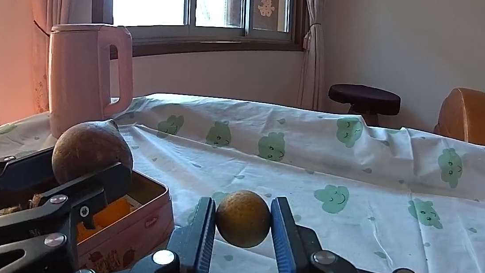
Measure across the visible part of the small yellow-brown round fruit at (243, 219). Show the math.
Physical size ≈ 2.6 cm
Edges: (243, 190), (243, 248)
Size in the image = 248 - 190 = 58 px
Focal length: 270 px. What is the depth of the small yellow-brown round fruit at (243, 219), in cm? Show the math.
Distance from the camera = focal length * physical size / size in the image = 270 * 2.6 / 58 = 12.1 cm
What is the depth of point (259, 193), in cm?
31.8
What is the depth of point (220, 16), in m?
1.70
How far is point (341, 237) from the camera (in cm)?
24.3
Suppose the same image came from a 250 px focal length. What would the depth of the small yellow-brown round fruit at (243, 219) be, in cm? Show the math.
Distance from the camera = focal length * physical size / size in the image = 250 * 2.6 / 58 = 11.2 cm
